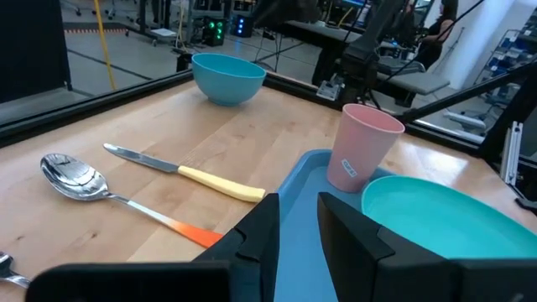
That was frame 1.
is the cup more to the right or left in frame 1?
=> Right
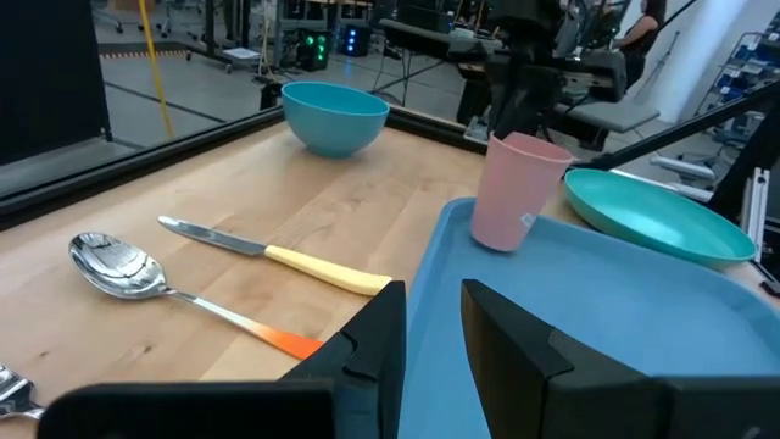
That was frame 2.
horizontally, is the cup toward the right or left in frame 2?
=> Right
